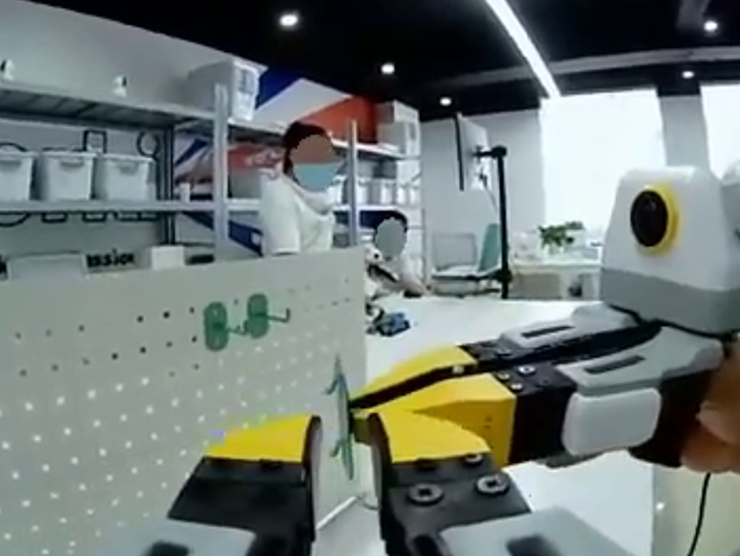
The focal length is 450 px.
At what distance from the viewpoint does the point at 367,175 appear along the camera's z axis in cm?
465.8

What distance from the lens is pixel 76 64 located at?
2146mm

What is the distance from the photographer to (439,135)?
6191 millimetres

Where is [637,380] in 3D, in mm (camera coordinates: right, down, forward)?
(83, 35, 118)

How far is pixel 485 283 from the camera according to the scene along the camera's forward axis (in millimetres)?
2310

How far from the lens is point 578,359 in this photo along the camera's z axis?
152 millimetres

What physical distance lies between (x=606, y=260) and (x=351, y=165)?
11.741 ft

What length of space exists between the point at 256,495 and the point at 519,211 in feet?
20.681

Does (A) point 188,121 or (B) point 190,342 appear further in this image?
(A) point 188,121

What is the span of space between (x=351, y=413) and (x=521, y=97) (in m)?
6.507

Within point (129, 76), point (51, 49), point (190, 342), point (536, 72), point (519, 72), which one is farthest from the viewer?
point (519, 72)

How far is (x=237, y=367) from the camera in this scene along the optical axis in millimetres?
405

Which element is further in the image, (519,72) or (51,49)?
(519,72)

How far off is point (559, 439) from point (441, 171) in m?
6.318

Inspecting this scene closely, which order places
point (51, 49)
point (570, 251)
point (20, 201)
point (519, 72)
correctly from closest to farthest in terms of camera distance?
point (20, 201)
point (51, 49)
point (570, 251)
point (519, 72)

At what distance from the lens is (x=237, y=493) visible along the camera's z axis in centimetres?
8.0

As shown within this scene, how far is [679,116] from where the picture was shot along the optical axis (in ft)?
15.205

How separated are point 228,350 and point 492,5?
3118 mm

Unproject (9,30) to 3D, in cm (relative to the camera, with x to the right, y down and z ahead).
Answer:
(-214.9, -137.4, 168.1)

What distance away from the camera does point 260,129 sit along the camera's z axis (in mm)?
2902

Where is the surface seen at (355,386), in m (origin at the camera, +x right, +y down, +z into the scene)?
(-0.018, 0.145, 0.581)

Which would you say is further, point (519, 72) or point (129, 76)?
point (519, 72)

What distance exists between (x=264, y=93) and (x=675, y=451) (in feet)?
13.460
